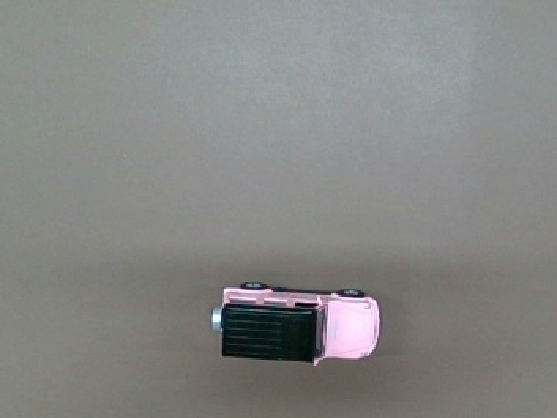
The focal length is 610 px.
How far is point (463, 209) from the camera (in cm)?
49.7
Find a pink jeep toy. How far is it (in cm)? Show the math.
Position in the image: (262, 320)
Endpoints: (211, 318), (377, 329)
Apparent size = sqrt((377 - 211)**2 + (329 - 318)**2) = 166 px
True size ~ 12.8 cm
Distance from the camera = focal length * true size / apparent size = 610 * 12.8 / 166 = 47.0 cm
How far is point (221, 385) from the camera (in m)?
0.525
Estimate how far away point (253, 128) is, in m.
0.489
